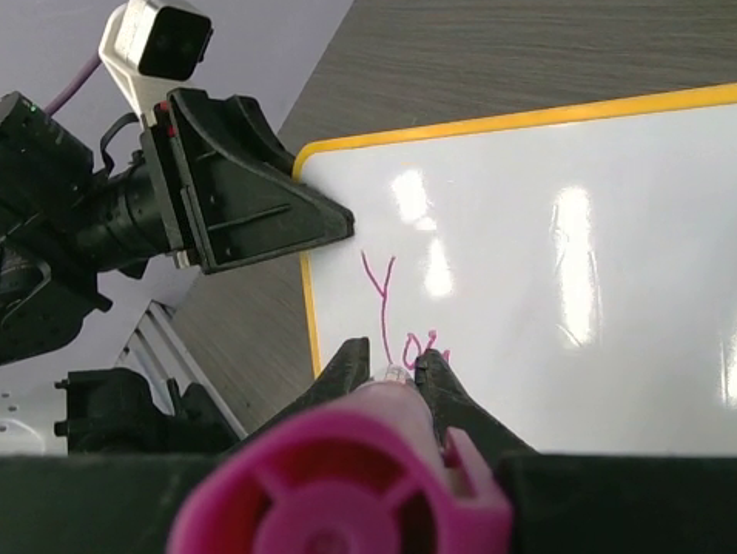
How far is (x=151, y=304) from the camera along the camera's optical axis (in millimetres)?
826

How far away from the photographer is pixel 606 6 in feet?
1.48

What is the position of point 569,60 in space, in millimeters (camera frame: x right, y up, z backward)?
(155, 167, -458)

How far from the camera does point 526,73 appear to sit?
48.7cm

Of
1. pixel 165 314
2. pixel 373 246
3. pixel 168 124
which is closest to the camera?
pixel 373 246

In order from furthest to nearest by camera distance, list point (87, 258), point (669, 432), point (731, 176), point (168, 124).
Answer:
1. point (87, 258)
2. point (168, 124)
3. point (669, 432)
4. point (731, 176)

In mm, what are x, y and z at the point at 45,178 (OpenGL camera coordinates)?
(-178, 55, -343)

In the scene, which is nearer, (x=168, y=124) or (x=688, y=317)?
(x=688, y=317)

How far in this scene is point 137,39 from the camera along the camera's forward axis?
328 mm

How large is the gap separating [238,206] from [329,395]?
0.24m

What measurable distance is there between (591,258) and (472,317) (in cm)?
6.2

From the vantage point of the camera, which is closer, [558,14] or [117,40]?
[117,40]

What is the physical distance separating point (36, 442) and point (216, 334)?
0.806 ft

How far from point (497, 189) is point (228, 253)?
16.5 centimetres

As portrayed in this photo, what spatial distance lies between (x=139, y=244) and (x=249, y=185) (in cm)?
8.9

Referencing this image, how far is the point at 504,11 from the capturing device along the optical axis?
1.753 feet

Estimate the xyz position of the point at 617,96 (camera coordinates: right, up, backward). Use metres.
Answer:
(0.176, 0.127, -0.417)

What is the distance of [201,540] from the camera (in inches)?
1.38

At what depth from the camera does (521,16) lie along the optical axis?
1.694ft

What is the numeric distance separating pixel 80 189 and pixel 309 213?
0.485 feet

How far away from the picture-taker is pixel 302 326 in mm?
576

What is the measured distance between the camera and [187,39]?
13.58 inches

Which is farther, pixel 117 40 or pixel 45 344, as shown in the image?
pixel 45 344
